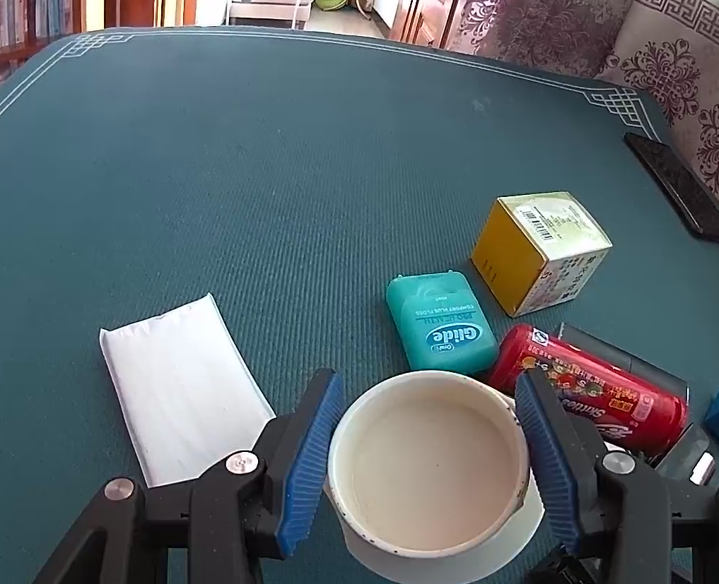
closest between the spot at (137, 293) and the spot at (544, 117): the spot at (137, 293)
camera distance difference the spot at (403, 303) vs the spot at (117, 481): 11 cm
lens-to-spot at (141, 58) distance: 34 cm
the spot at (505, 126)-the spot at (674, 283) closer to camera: the spot at (674, 283)
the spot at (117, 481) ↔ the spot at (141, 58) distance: 41 cm
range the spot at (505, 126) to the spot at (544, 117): 7 cm
